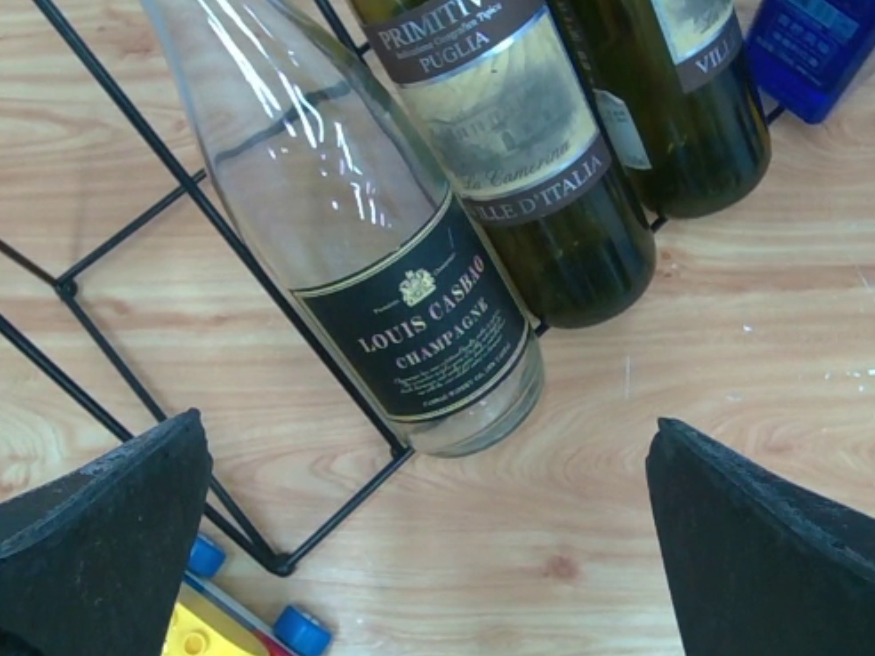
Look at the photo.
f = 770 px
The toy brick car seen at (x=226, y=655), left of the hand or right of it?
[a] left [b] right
a
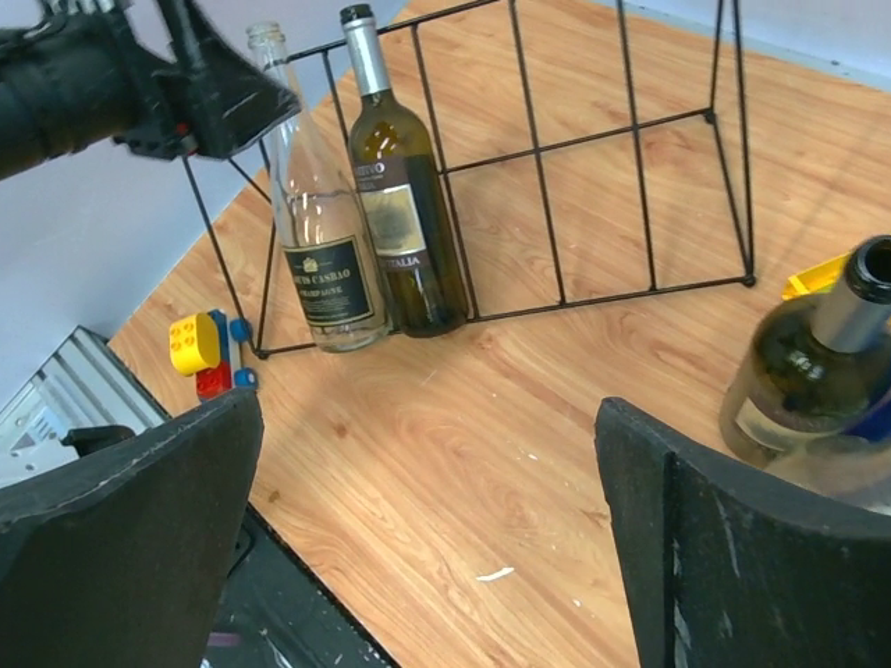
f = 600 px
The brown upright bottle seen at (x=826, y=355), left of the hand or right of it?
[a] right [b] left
a
